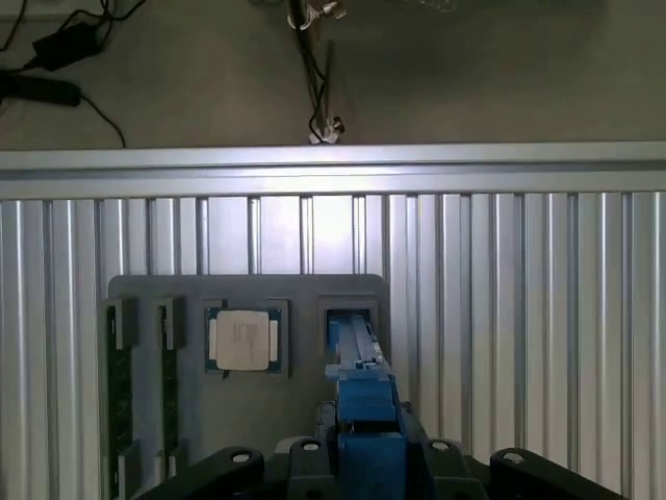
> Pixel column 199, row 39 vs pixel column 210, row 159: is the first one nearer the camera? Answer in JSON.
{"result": false}
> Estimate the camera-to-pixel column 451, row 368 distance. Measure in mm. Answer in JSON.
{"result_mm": 302}
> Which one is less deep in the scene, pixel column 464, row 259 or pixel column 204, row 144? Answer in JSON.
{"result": "pixel column 464, row 259"}
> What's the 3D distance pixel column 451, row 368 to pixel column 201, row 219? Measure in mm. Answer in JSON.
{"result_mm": 217}
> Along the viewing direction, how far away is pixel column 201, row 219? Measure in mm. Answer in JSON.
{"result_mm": 308}
